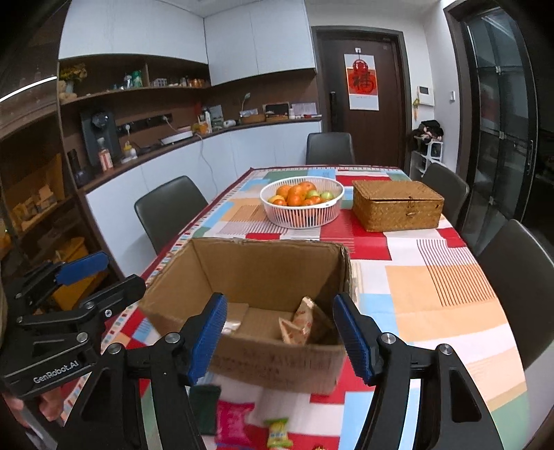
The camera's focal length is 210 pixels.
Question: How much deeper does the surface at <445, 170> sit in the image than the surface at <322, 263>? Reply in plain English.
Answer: Relative to the surface at <322, 263>, the surface at <445, 170> is further back by 36.8 cm.

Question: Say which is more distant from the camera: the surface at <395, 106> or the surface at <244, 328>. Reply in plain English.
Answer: In this photo, of the surface at <395, 106> and the surface at <244, 328>, the more distant one is the surface at <395, 106>.

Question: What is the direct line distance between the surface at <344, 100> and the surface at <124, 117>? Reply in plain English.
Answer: The straight-line distance between the surface at <344, 100> and the surface at <124, 117> is 211.3 cm.

